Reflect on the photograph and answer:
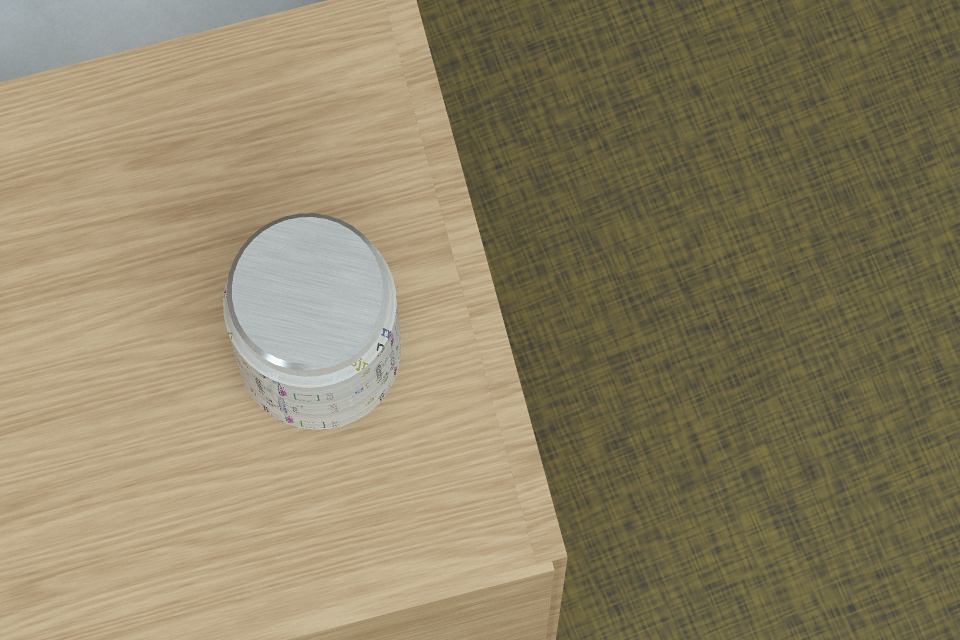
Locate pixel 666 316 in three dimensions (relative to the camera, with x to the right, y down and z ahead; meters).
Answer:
(0.098, -0.002, 1.931)

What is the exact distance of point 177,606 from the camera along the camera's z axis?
4.680 ft

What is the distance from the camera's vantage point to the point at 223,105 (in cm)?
147.2

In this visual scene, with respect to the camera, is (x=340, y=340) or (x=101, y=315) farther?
(x=101, y=315)

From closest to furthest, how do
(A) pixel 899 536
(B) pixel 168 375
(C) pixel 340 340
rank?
(C) pixel 340 340 → (B) pixel 168 375 → (A) pixel 899 536

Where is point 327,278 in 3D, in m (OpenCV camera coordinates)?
(-0.056, -0.015, 1.347)

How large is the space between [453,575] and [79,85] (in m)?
0.25

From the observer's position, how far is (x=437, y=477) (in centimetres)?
143.8

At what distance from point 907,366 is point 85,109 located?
1.976ft

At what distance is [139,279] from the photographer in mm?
1456

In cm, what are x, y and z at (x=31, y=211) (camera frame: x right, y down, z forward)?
(-17.8, -4.3, 146.2)

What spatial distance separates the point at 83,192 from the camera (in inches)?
57.63

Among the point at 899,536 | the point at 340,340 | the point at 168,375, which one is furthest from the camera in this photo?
the point at 899,536

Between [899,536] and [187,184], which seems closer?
[187,184]

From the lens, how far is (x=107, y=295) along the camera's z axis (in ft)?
4.77

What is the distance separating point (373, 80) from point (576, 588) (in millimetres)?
494

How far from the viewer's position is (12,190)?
146.4 centimetres

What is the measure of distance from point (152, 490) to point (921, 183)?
0.64 m

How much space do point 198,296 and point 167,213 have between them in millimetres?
36

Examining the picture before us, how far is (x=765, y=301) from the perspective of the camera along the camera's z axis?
1.93 meters

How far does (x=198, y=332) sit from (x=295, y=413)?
6.5cm

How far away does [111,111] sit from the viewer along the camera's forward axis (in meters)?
1.47

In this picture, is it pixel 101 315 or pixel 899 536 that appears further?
pixel 899 536
